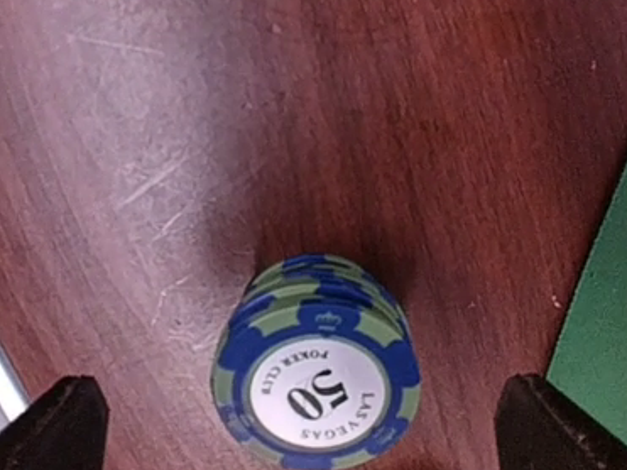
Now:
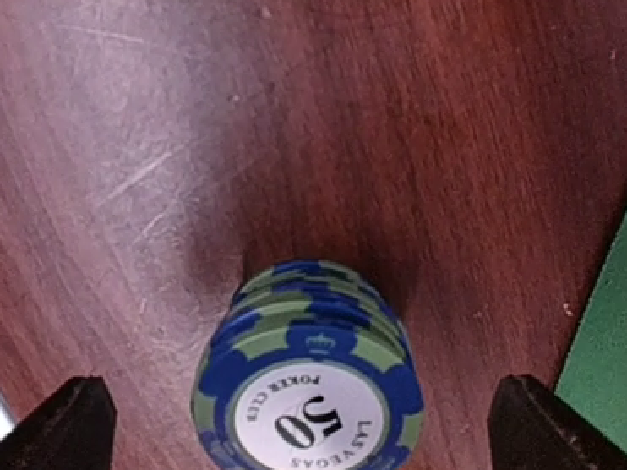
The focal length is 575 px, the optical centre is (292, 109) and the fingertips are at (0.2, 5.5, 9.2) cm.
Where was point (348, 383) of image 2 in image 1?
[352, 357]
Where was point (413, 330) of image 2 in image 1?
[411, 319]
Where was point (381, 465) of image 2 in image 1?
[382, 436]
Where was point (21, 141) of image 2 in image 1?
[48, 146]
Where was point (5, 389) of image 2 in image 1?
[28, 382]
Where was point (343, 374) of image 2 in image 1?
[349, 349]
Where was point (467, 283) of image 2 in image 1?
[461, 275]
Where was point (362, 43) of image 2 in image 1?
[363, 55]
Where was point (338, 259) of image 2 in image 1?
[342, 253]
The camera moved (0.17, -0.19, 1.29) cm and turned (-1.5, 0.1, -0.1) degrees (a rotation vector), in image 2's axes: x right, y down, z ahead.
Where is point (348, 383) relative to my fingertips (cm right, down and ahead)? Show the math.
In image 1: (352, 357)
Lens distortion: noticeable, but triangulation still works here
With the camera's turn undone = (352, 357) rotated by (1.5, -0.1, 0.1) degrees = (350, 339)
Parallax in y = 339 - 383 = -44 px
Pixels from centre = 339 - 109 = 230 px
Depth = (focal length * move down - pixels from centre * move ahead) / parallax = (575 * (-0.19) - 230 * 1.29) / (-44) = (-109.25 - 296.7) / (-44) = -405.95 / (-44) = 9.2 cm
Right of the camera: about 1.0 cm
Down from the camera: about 4.8 cm
From the fingertips = (right, down, depth) - fingertips = (1.0, 4.8, 9.2) - (0.2, 5.5, 9.2) = (0.8, -0.7, 0.0) cm
Would closing now pinch that exact spot? yes
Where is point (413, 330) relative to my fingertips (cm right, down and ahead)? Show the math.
In image 1: (411, 319)
Lens distortion: noticeable, but triangulation still works here
With the camera's turn undone = (411, 319) rotated by (1.5, -0.1, 0.1) degrees = (409, 302)
Parallax in y = 302 - 330 = -28 px
Pixels from centre = 302 - 109 = 193 px
Depth = (focal length * move down - pixels from centre * move ahead) / parallax = (575 * (-0.19) - 193 * 1.29) / (-28) = (-109.25 - 248.97) / (-28) = -358.22 / (-28) = 12.8 cm
Right of the camera: about 2.9 cm
Down from the camera: about 5.3 cm
From the fingertips = (right, down, depth) - fingertips = (2.9, 5.3, 12.8) - (0.2, 5.5, 9.2) = (2.7, -0.2, 3.6) cm
Would closing now pinch that exact spot? no
